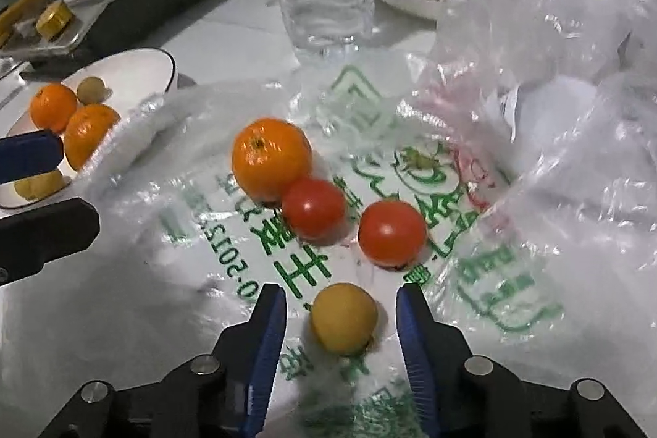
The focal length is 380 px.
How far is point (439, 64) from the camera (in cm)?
17.5
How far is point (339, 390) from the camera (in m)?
0.127
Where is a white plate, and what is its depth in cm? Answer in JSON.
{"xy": [134, 75], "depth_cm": 27.6}
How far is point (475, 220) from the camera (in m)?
0.165
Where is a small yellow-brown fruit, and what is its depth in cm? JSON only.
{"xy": [343, 312], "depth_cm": 12.5}
